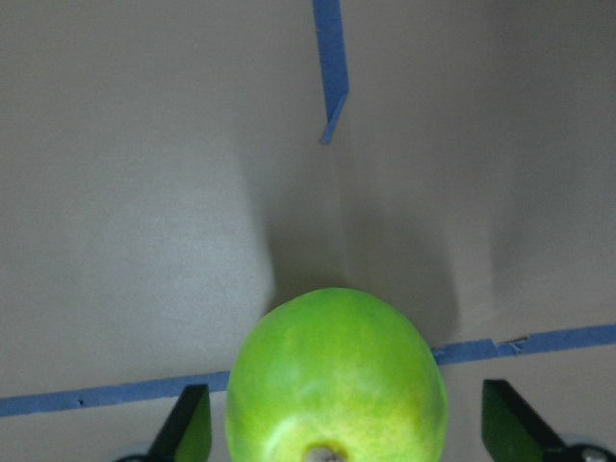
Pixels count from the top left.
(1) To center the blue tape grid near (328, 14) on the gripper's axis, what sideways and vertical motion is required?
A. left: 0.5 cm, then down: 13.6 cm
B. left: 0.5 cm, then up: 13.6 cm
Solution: B
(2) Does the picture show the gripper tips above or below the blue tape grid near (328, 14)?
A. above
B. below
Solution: B
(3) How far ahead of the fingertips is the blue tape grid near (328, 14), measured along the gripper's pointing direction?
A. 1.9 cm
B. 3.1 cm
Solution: A
